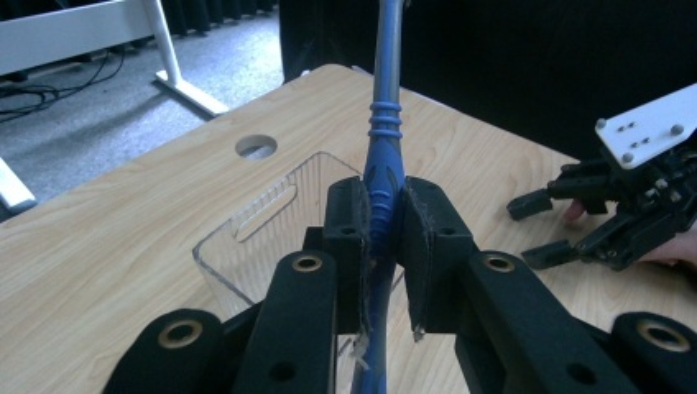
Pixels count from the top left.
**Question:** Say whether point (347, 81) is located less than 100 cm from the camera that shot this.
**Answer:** yep

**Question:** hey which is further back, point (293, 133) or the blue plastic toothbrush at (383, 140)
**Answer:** point (293, 133)

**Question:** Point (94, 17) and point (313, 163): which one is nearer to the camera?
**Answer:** point (313, 163)

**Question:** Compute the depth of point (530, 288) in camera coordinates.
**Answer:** 6.4 cm

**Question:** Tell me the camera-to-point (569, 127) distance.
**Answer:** 113.1 cm

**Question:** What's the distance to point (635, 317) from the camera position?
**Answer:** 5.9 cm

